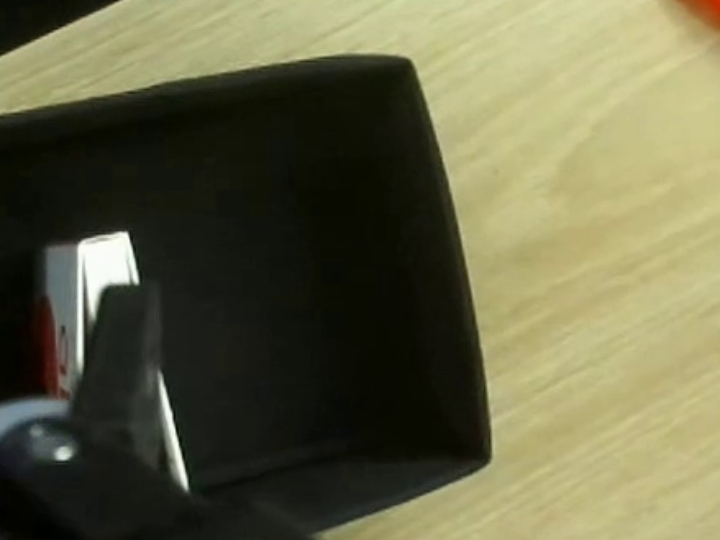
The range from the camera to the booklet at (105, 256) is 0.298 m.
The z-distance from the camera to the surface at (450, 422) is 0.393 m.
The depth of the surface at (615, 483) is 0.467 m.
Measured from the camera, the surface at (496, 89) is 0.447 m away.
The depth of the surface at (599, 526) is 0.465 m.
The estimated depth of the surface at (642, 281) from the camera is 0.469 m.
